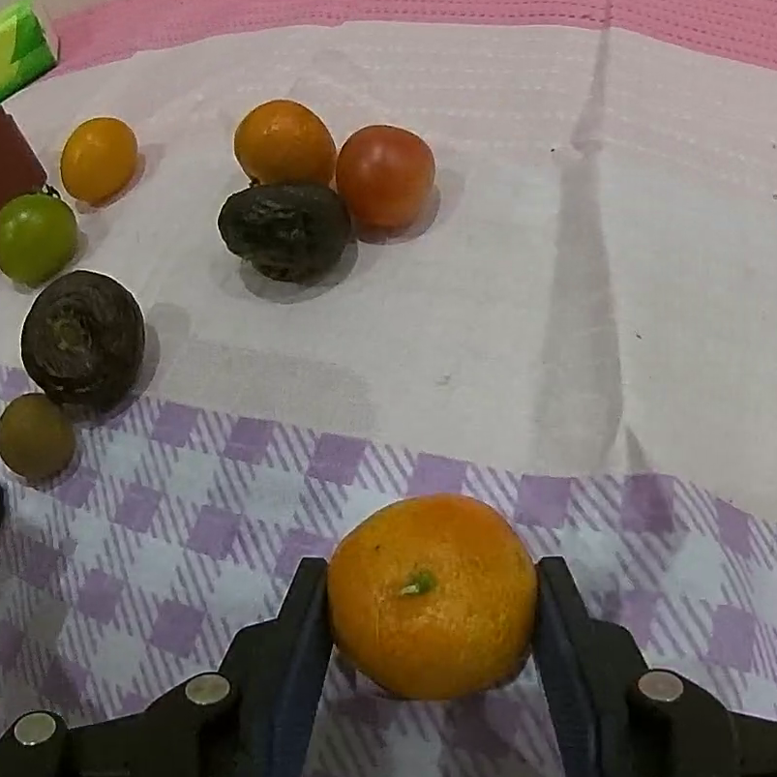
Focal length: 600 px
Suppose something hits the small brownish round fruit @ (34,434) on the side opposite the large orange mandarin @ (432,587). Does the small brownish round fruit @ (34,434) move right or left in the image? right
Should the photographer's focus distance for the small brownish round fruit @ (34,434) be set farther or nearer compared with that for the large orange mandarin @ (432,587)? farther
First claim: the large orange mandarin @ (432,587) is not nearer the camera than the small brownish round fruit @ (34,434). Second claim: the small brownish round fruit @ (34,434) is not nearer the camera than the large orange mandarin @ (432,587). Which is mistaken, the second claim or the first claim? the first claim
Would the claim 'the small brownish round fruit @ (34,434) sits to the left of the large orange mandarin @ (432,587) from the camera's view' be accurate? yes
